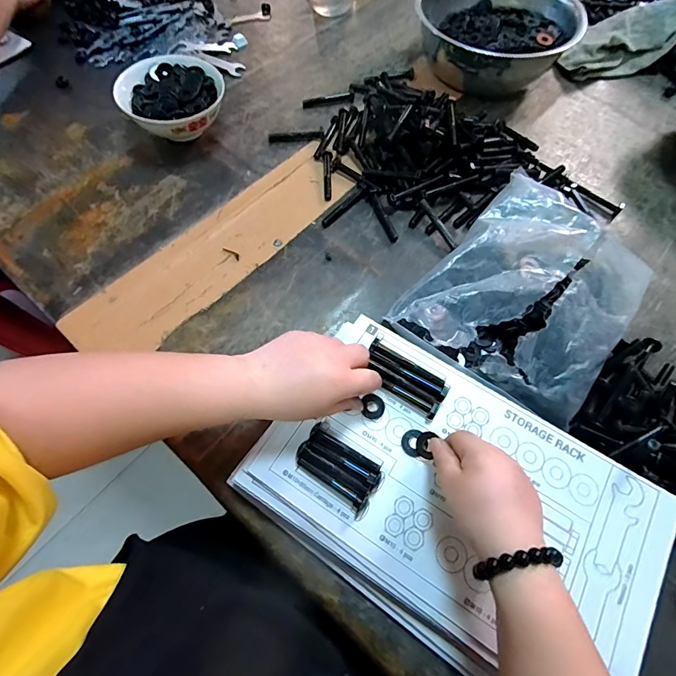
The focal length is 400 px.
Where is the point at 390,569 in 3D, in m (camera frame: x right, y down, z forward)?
(0.043, 0.188, 0.323)

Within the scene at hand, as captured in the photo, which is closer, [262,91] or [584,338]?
[584,338]

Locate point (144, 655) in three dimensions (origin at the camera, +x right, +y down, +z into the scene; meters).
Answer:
(-0.087, 0.142, 0.178)

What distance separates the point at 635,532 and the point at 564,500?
0.06m

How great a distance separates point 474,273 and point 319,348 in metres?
0.23

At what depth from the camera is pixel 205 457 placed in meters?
0.39

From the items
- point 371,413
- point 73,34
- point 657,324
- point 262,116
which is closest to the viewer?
point 371,413

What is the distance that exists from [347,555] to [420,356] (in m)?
0.20

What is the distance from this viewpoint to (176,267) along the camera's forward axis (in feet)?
1.57

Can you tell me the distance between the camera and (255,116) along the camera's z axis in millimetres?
603

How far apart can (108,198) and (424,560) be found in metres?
0.56

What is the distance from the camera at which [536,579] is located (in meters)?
0.25

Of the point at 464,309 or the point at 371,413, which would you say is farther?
the point at 464,309

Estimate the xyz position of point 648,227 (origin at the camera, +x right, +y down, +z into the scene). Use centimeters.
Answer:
(42.4, -15.1, 54.1)

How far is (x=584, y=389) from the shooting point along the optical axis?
1.310 feet

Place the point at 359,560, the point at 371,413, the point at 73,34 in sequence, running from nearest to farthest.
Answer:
the point at 359,560 < the point at 371,413 < the point at 73,34

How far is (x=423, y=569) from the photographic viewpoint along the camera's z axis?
321 millimetres

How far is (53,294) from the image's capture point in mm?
451

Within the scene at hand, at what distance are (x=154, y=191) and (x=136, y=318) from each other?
0.20m

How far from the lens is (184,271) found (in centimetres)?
47.6

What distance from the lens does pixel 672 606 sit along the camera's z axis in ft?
1.15

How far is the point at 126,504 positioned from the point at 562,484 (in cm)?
112.4

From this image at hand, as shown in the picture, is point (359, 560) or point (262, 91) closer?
point (359, 560)
